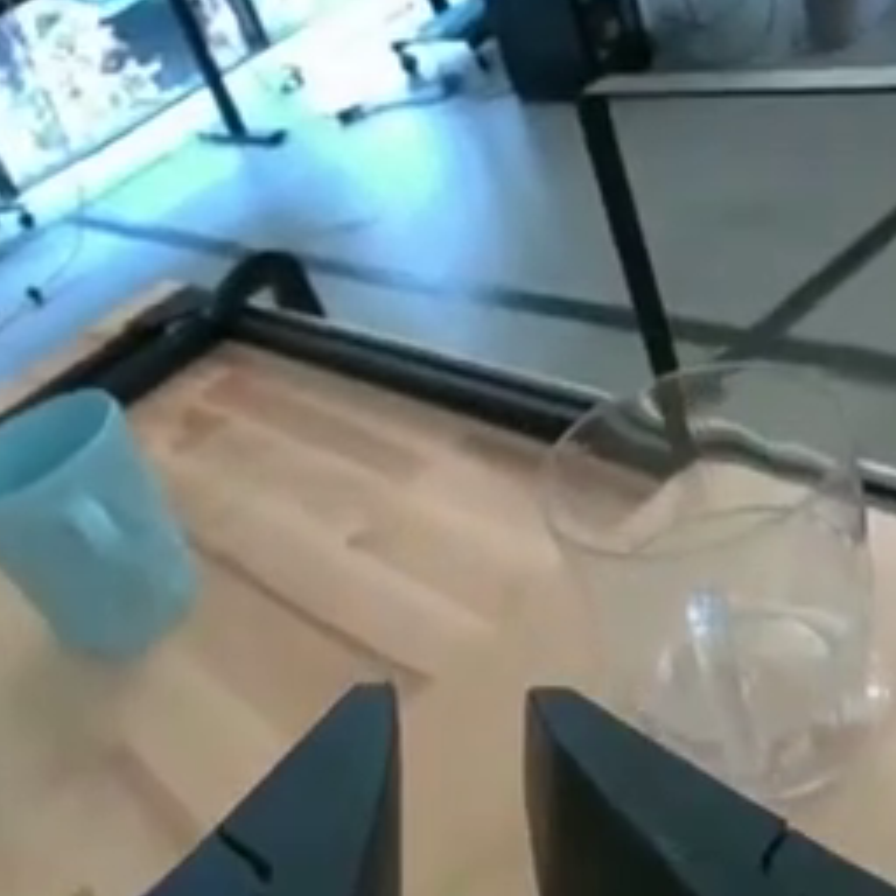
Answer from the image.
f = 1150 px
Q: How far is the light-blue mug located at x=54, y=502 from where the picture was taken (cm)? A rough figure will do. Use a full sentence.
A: In this image, the depth of the light-blue mug located at x=54, y=502 is roughly 48 cm.
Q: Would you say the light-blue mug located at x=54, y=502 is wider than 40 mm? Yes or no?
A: Yes.
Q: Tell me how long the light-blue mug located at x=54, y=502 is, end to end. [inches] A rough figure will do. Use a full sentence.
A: Based on the photo, the length of the light-blue mug located at x=54, y=502 is estimated at 5 in.
